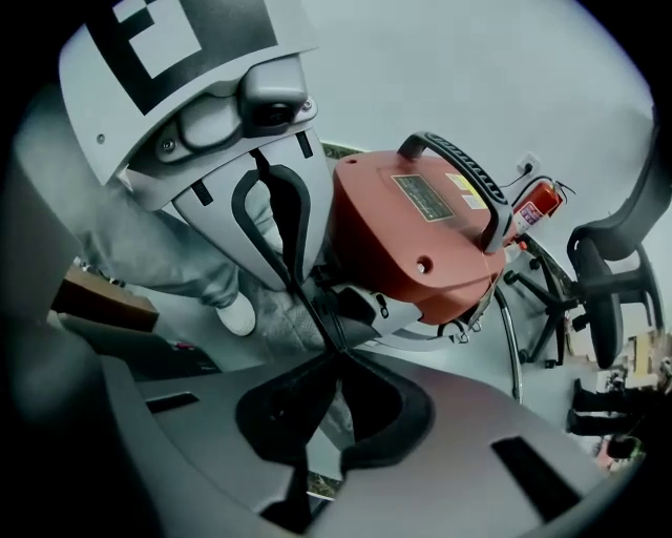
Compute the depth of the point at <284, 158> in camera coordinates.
Roughly 8.2 cm from the viewpoint.
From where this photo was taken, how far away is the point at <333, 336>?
Roughly 12.2 cm.
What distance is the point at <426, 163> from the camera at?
Looks like 16.4 cm.
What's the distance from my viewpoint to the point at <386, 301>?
The depth is 12.9 cm.
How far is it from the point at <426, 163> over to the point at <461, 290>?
Roughly 16.2 cm.
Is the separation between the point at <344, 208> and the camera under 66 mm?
No
